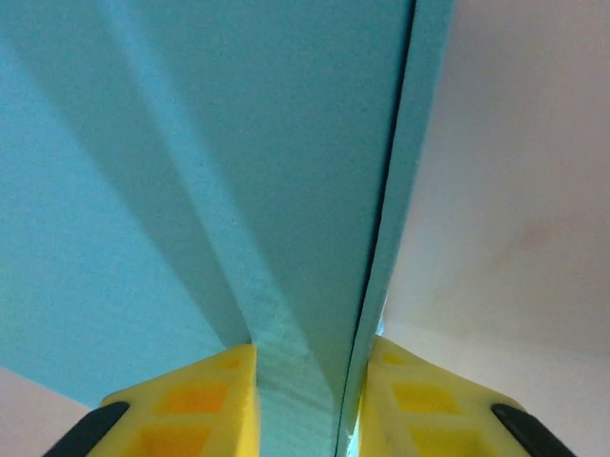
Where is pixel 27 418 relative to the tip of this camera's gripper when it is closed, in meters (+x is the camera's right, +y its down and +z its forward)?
(-0.157, 0.074, 0.115)

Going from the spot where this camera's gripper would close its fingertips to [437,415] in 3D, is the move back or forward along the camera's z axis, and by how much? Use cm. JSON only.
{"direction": "back", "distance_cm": 3.3}

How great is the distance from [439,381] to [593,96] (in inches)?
2.50

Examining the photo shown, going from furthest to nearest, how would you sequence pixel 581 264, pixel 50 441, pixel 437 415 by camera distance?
pixel 50 441 → pixel 581 264 → pixel 437 415

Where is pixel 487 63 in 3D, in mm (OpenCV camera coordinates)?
(38, -35, 77)

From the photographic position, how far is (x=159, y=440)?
0.060 meters

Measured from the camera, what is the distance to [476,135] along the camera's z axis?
3.25 inches

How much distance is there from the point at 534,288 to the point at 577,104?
0.042 m

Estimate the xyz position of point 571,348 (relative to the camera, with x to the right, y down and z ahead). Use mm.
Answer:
(65, 29, 90)

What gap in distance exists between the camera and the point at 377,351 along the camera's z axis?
85mm

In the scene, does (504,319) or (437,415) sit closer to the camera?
(437,415)

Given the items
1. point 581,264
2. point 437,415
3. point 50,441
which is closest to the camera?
point 437,415

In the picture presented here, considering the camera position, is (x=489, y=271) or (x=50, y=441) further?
(x=50, y=441)

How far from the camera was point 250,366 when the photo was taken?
7.9cm

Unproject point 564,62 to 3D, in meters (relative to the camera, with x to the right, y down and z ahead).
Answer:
(0.051, -0.033, 0.073)

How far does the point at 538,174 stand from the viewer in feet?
0.265

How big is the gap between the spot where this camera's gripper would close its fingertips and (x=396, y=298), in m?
0.030

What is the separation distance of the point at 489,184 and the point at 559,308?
3.5 centimetres

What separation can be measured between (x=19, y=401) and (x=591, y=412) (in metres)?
0.260

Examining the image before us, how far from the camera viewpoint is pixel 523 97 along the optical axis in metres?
0.077

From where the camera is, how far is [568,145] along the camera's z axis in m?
0.077

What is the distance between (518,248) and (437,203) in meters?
0.021

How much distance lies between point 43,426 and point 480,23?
26.9cm

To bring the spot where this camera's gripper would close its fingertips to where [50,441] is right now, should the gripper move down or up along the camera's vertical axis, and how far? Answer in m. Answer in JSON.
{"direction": "down", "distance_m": 0.086}

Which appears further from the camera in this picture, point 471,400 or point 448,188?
point 448,188

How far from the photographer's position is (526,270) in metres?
0.088

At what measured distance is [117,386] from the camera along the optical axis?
0.136 metres
